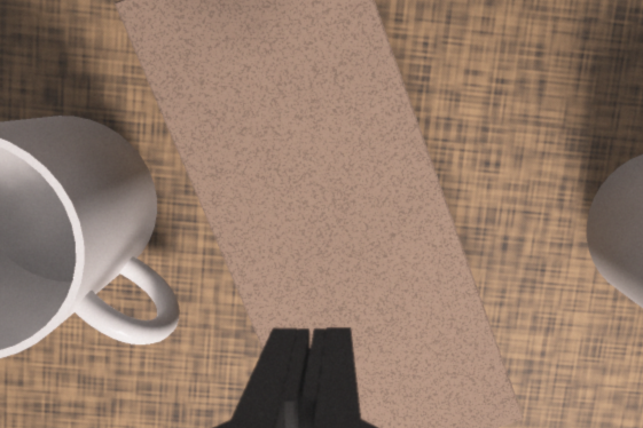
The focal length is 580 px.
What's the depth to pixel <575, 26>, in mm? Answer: 295 millimeters
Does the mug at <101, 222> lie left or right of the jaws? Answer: left
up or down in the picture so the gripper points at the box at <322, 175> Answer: up
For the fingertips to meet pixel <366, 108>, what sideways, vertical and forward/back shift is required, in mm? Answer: 12 millimeters to the right, 41 millimeters up and 112 millimeters forward
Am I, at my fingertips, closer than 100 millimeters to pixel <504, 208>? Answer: no
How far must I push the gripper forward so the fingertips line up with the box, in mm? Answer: 111 millimeters
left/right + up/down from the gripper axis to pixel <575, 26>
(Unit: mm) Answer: 120 millimeters to the right and 76 millimeters up
